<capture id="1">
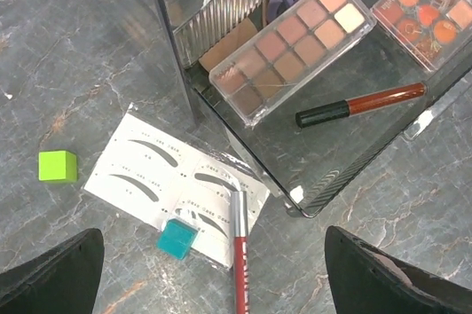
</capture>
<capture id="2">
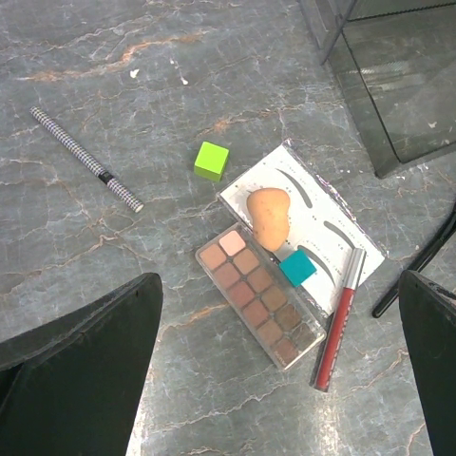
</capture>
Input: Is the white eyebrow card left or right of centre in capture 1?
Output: left
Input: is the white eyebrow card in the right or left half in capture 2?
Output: right
